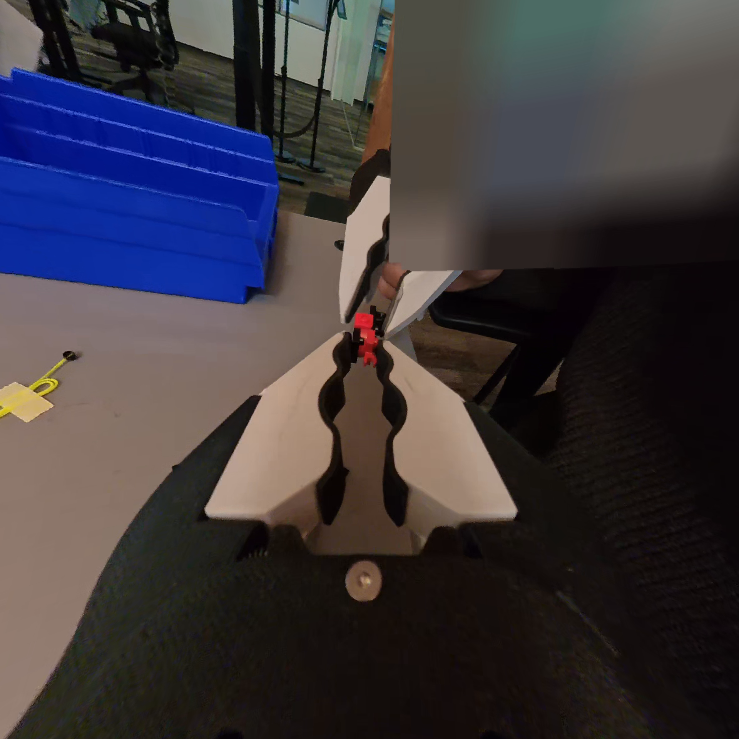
Query: Is the surface at (141, 533) nearer to the camera than the surface at (638, 568), or the other way round?
Result: Between the surface at (141, 533) and the surface at (638, 568), the nearer to the camera turns out to be the surface at (141, 533).
Query: What's the distance to the surface at (69, 69) from the camera position in cm?
Result: The range from the camera to the surface at (69, 69) is 266.5 cm.
Query: I want to know how far the surface at (26, 504) is from the camera. In cm, please.
Result: Measured from the camera, the surface at (26, 504) is 16.7 cm away.
Query: How much distance separates the camera from the surface at (491, 522) in cm?
Result: The image puts the surface at (491, 522) at a depth of 6.3 cm.
Query: Distance of the surface at (44, 1) from camera < 200 cm?
Result: no
Query: Tell me if the surface at (220, 420) is nearer to the camera than 50 cm.
Result: yes
